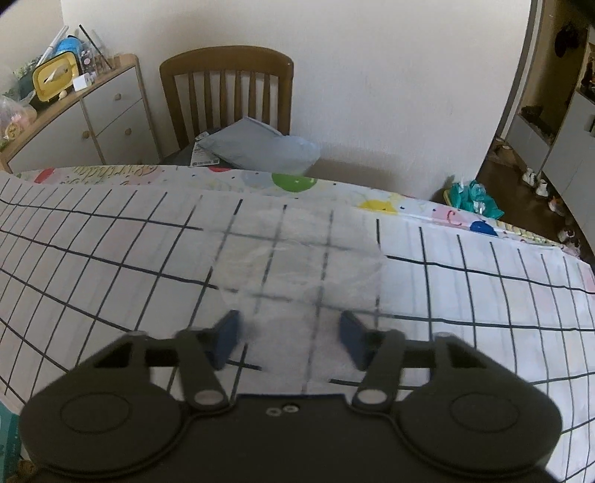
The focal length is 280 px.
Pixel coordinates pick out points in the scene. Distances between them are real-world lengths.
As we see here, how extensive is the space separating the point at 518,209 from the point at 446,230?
6.139ft

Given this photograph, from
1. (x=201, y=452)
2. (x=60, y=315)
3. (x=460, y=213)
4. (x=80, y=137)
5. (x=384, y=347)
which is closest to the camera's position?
(x=201, y=452)

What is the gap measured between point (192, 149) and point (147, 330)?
669 millimetres

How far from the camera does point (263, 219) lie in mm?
218

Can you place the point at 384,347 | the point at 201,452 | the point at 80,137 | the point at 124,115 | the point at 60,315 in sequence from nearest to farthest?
the point at 201,452 → the point at 384,347 → the point at 60,315 → the point at 80,137 → the point at 124,115

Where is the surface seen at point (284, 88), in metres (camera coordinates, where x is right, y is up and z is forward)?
(-0.021, 0.420, 0.618)

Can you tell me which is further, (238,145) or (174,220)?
(238,145)

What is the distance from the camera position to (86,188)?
0.252 meters

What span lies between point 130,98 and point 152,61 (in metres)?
0.154

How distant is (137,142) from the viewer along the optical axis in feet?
2.679

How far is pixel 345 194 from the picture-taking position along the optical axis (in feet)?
0.783

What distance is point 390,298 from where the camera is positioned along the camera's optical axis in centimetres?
17.7

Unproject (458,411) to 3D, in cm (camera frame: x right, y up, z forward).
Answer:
(3.8, -3.6, 4.7)

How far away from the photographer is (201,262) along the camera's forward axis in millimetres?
193

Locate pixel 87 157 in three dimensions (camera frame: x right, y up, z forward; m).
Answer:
(-0.579, 0.272, 0.590)

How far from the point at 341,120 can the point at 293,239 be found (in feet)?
2.567

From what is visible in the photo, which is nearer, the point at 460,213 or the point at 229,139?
the point at 460,213

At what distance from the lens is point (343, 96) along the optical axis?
2.527 ft

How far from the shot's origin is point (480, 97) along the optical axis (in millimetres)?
658

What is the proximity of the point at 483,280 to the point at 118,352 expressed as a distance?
9.42 inches

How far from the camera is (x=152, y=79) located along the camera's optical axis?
747mm

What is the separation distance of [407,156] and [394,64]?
349 millimetres

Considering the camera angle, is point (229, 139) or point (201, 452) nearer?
point (201, 452)
